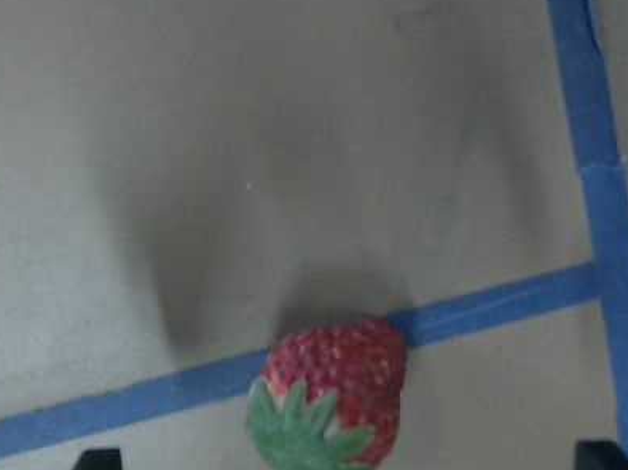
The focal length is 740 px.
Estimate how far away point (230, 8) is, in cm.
14.9
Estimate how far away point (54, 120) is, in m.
0.153
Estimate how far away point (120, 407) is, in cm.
17.1
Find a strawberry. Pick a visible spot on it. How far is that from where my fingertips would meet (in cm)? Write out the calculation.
Where the fingertips would meet: at (343, 461), depth ≈ 16.0 cm
Strawberry: at (322, 416), depth ≈ 14.2 cm
Ahead = object depth - fingertip depth = 14.2 - 16.0 = -1.8 cm
Right of the fingertips ≈ -0.5 cm
Down from the fingertips ≈ -1.5 cm
Distance = √(ahead² + right² + down²) = √((-1.8)² + (-0.5)² + (-1.5)²) = 2.4 cm
